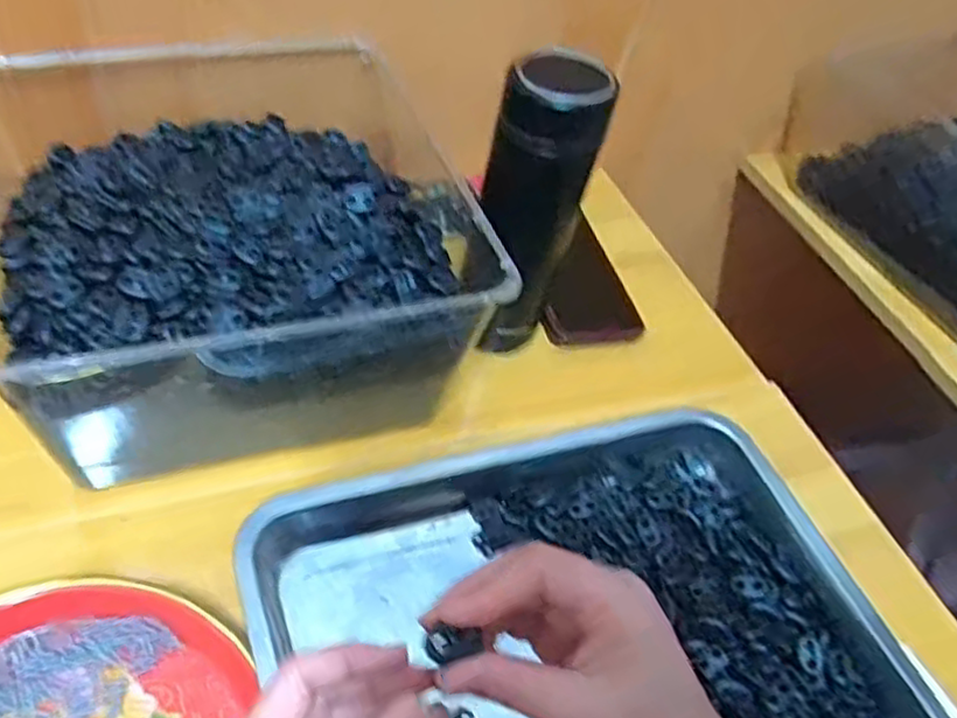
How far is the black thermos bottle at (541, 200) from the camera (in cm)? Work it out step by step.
Endpoints: (570, 49), (483, 350)
Real size ≈ 21.9 cm
Size in the image = sqrt((570 - 483)^2 + (350 - 49)^2) = 313 px
Focal length ≈ 750 px
Distance = focal length * real size / size in the image = 750 * 21.9 / 313 = 52.5 cm
